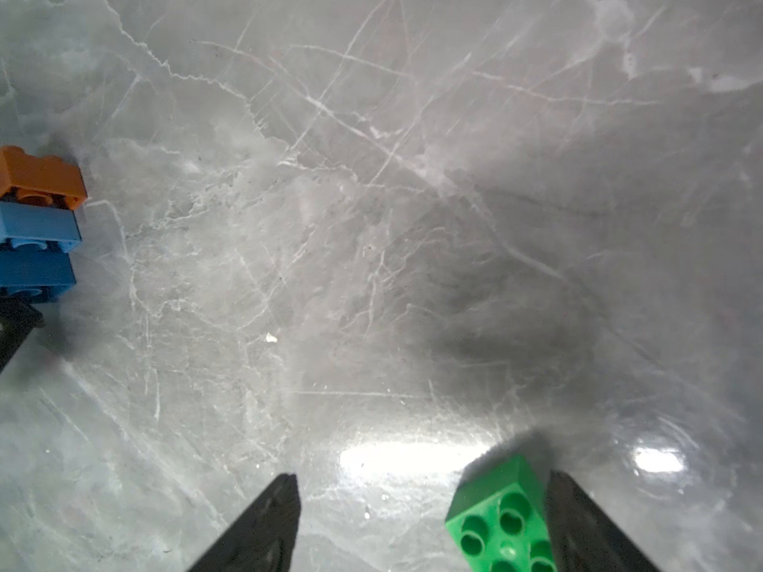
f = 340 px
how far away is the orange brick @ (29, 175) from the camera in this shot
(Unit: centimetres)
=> 18.4
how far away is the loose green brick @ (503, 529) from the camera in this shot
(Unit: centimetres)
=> 10.9
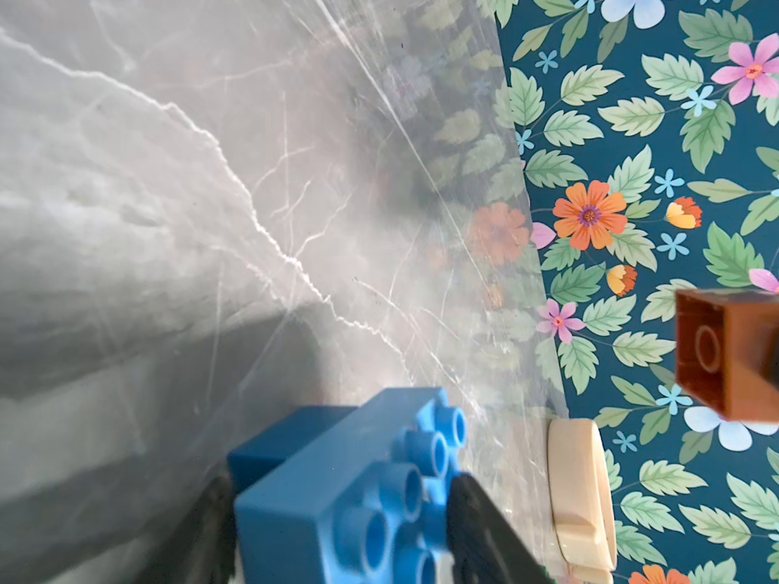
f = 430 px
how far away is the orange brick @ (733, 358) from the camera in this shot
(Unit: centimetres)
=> 12.3
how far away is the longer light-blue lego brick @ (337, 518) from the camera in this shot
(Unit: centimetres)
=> 6.7
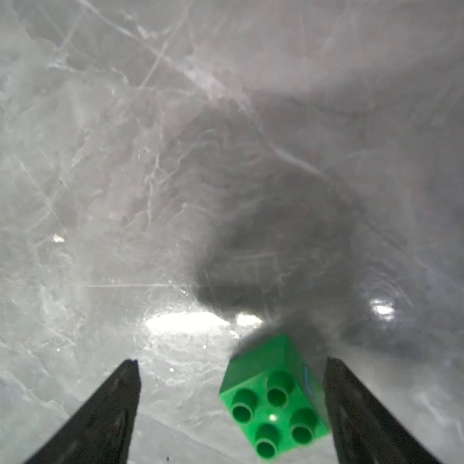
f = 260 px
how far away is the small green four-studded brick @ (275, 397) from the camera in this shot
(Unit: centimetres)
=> 9.6
